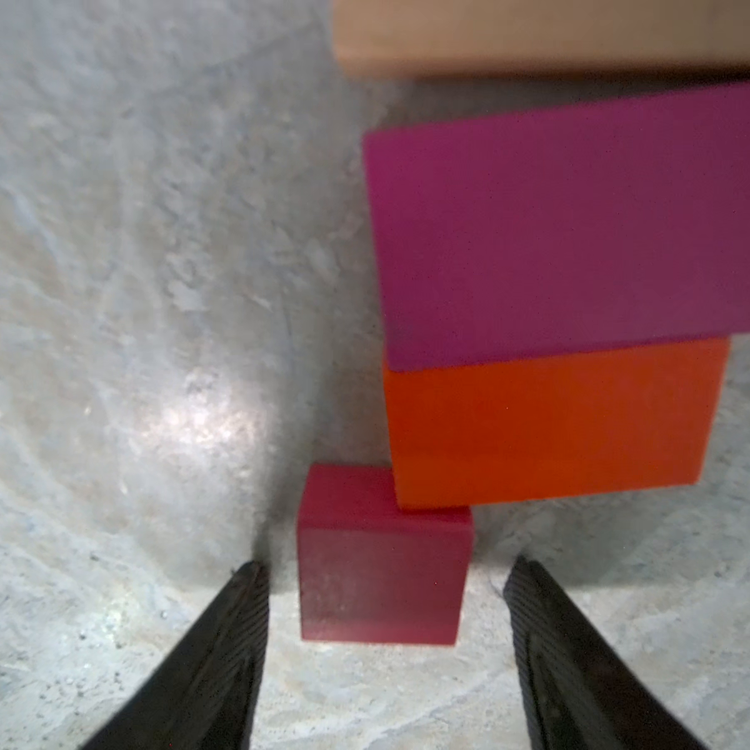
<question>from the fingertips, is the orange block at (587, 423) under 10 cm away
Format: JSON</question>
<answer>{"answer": true}</answer>
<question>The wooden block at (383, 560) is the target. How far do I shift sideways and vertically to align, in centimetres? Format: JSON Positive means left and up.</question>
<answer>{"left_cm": 0.1, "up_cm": 2.7}</answer>
